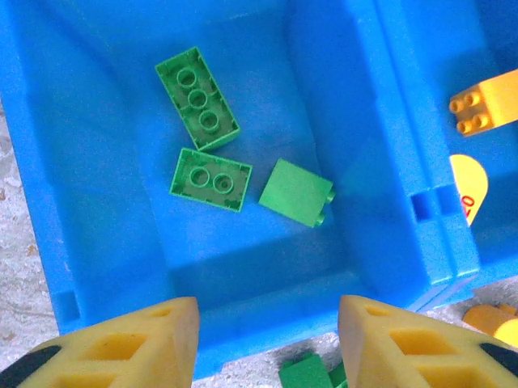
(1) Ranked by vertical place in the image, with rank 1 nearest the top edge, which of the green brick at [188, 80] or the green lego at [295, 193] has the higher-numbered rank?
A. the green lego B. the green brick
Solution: A
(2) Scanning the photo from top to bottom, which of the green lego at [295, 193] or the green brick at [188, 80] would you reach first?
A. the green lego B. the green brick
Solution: B
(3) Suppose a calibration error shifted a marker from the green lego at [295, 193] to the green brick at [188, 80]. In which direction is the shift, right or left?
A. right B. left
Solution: B
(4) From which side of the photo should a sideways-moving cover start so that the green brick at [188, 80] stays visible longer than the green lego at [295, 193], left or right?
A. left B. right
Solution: B
